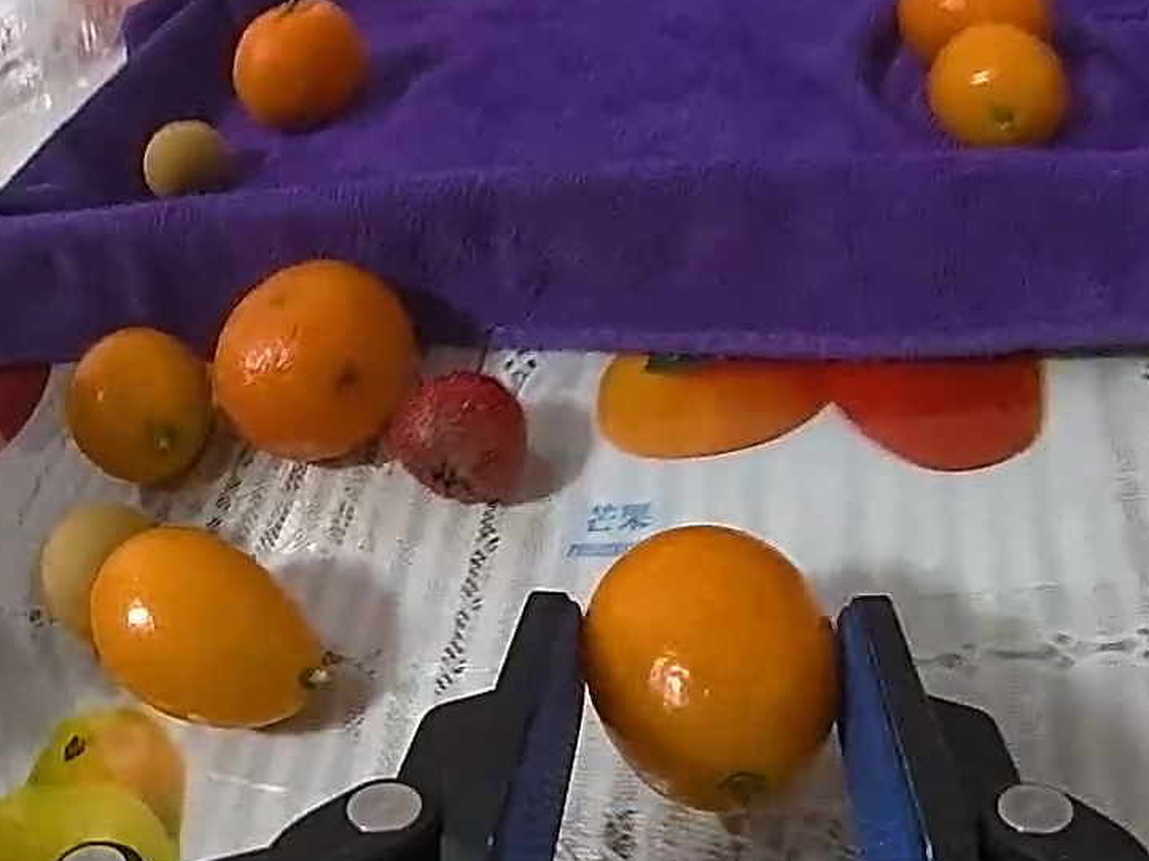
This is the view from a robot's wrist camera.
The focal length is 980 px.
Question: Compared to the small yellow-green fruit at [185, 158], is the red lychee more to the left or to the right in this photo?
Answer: right

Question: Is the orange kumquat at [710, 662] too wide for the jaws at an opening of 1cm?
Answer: Yes

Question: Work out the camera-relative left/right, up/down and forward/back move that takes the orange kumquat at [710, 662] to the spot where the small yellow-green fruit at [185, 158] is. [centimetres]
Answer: left: 15.6, then up: 9.6, then forward: 15.0

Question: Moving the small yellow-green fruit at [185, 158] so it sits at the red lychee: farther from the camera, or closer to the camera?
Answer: closer

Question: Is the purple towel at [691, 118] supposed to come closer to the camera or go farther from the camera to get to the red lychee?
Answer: closer

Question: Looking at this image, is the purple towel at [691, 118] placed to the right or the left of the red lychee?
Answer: right

